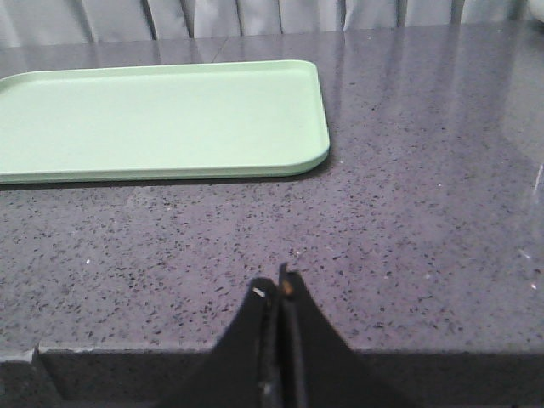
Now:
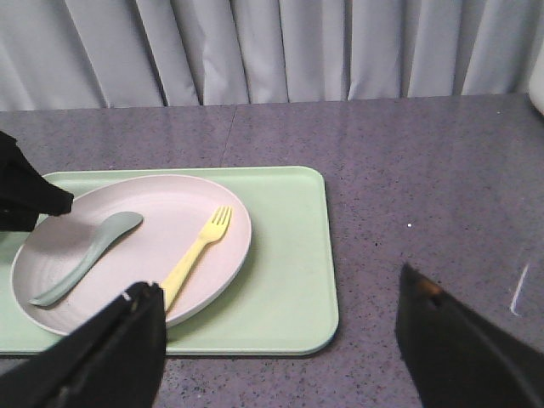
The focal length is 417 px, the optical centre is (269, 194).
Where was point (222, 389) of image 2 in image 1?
[196, 204]
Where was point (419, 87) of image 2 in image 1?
[416, 17]
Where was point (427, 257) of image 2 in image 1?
[429, 114]
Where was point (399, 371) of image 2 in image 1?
[400, 186]
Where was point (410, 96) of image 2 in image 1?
[407, 25]
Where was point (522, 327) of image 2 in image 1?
[538, 153]
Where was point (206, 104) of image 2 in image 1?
[196, 36]
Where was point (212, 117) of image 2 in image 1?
[202, 44]
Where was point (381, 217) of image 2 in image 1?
[378, 93]
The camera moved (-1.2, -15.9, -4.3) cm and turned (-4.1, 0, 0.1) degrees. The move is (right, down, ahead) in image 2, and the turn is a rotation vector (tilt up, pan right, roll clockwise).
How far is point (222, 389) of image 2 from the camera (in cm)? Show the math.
Same point in image 1: (196, 204)
Lens distortion: small
Corrected for the turn = (196, 204) rotated by (4.1, 0, -0.1) degrees = (196, 174)
Disparity in y = 174 - 389 = -215 px
Pixels from centre = 174 - 194 = -20 px
Depth = (focal length * move down - pixels from centre * move ahead) / disparity = (417 * (-15.9) - (-20) * (-4.3)) / (-215) = (-6630.3 - 86) / (-215) = -6716.3 / (-215) = 31.2 cm
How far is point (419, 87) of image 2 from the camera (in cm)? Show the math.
Same point in image 1: (416, 17)
Lens distortion: small
Corrected for the turn = (416, 17) rotated by (4.1, 0, -0.1) degrees = (421, -20)
Disparity in y = -20 - 87 = -107 px
Pixels from centre = -20 - 194 = -214 px
Depth = (focal length * move down - pixels from centre * move ahead) / disparity = (417 * (-15.9) - (-214) * (-4.3)) / (-107) = (-6630.3 - 920.2) / (-107) = -7550.5 / (-107) = 70.6 cm
